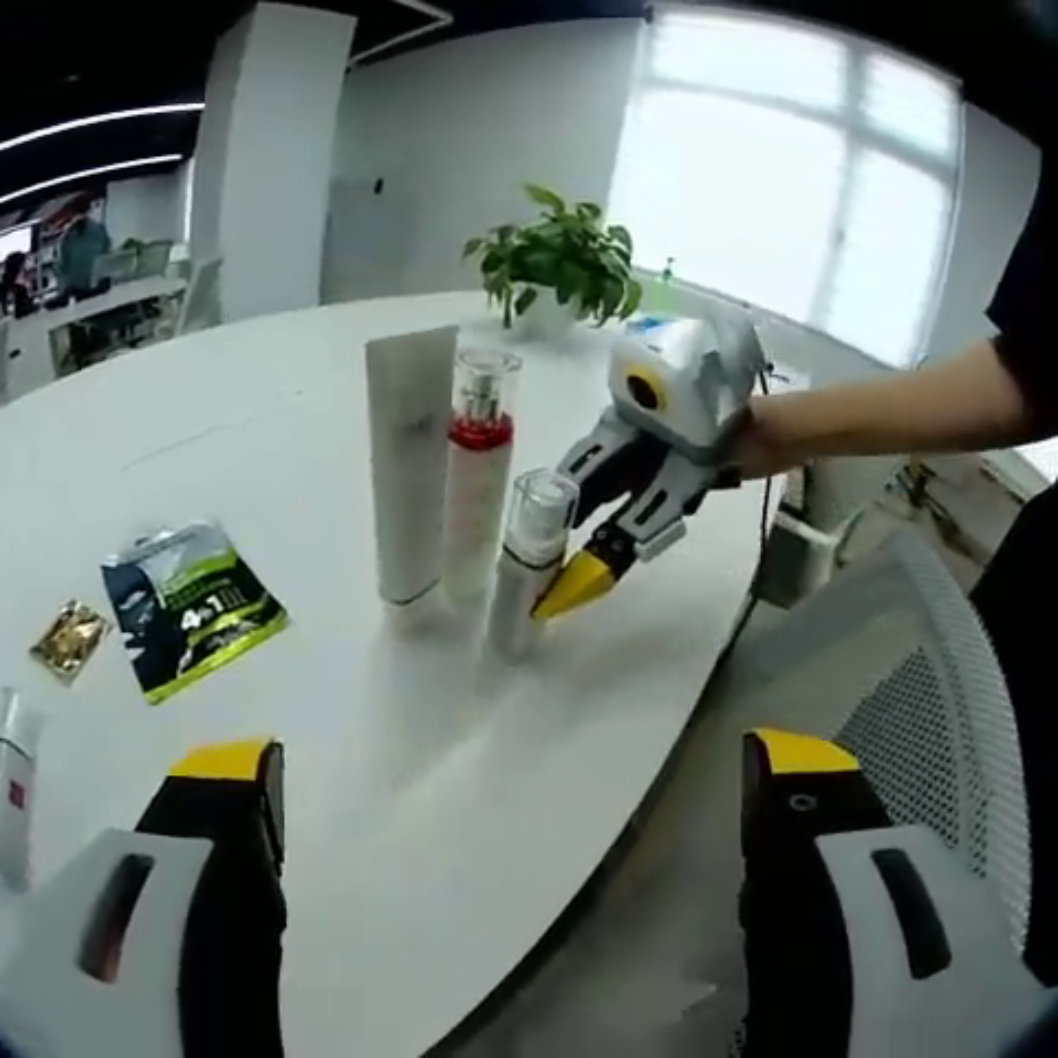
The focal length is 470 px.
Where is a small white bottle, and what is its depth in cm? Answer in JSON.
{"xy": [545, 497], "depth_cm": 22.8}
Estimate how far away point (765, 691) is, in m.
0.254
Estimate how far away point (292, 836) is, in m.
0.175
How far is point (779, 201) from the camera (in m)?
1.583
